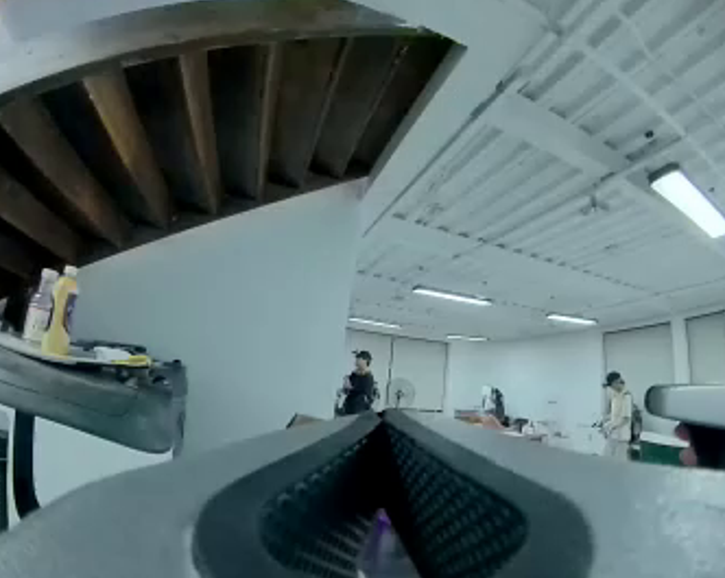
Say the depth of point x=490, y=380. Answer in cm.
693.3
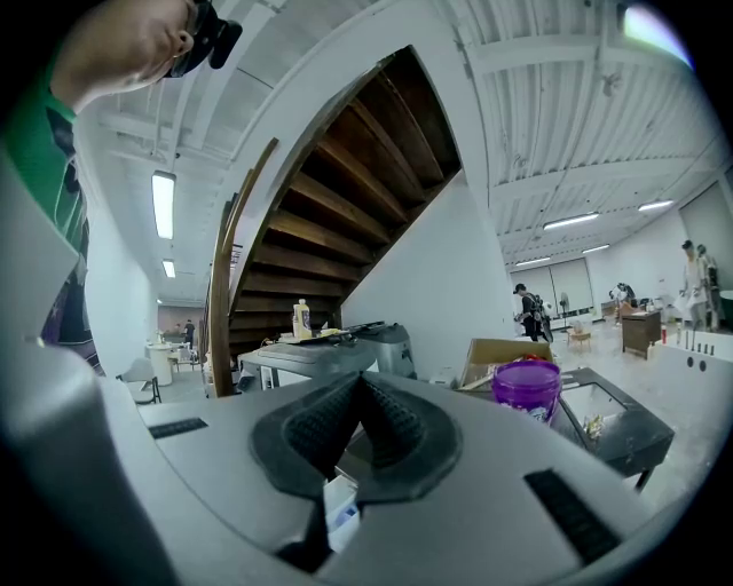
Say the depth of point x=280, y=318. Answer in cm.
185.7
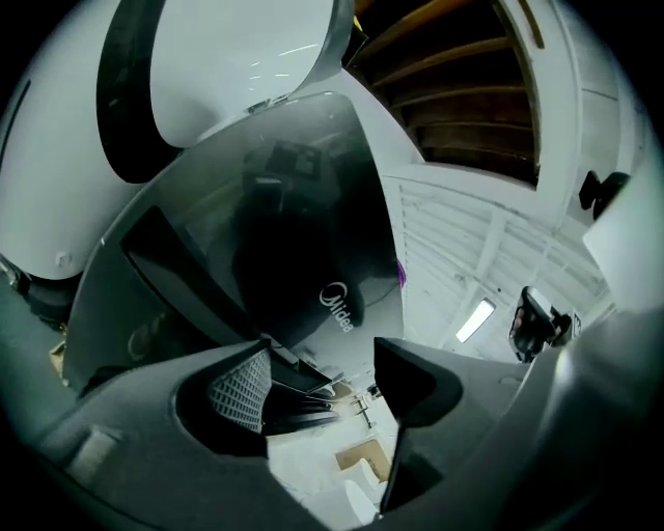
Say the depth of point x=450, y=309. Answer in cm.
256.2
